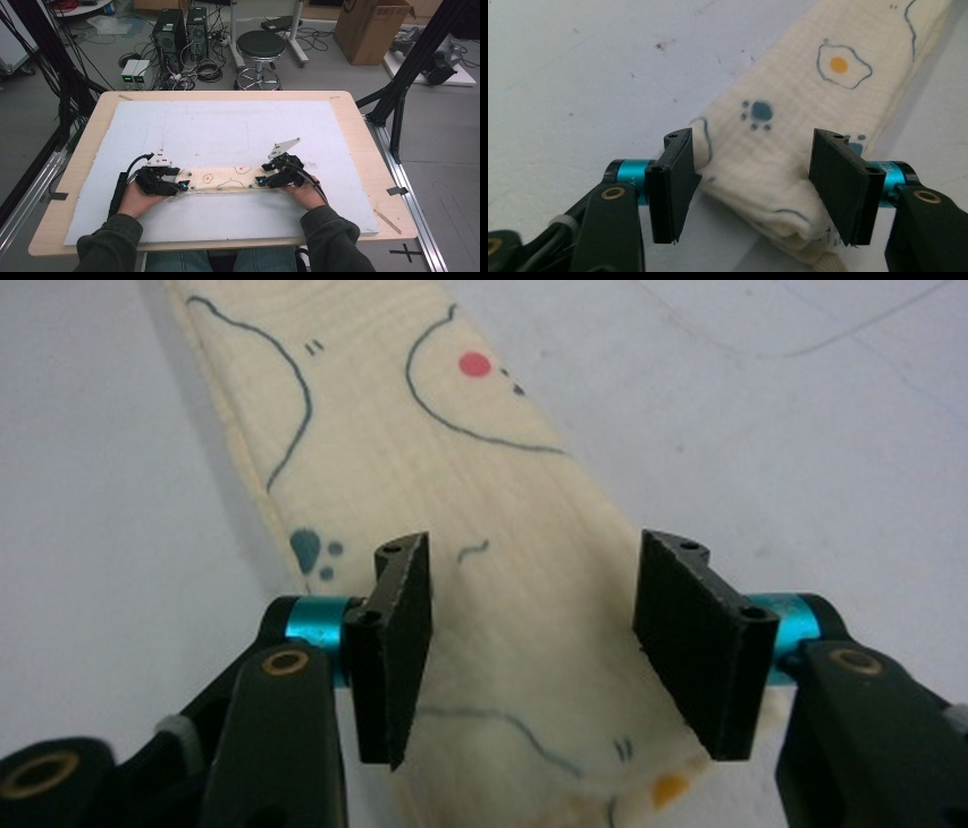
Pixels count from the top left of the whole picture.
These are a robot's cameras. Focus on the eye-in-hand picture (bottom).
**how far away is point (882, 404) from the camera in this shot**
Roughly 135 millimeters from the viewpoint.

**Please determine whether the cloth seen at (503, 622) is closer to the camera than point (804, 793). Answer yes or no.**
no

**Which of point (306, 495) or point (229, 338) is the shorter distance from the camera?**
Point (306, 495) is in front.

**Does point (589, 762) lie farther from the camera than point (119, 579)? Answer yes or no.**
no

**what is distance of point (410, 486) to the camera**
Approximately 119 millimeters.

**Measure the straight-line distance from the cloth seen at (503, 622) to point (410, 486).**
42 millimeters or so.

